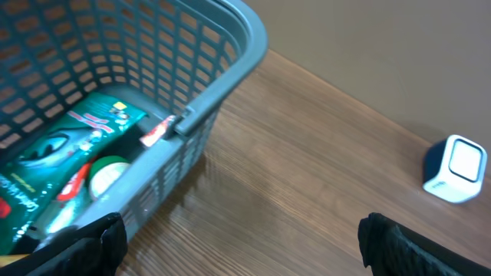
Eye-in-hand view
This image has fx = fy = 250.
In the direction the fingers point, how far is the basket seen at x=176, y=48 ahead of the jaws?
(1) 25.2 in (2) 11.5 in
(2)
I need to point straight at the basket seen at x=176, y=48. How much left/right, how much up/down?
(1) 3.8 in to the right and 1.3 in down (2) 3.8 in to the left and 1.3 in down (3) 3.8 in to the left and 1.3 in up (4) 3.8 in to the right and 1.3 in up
(3)
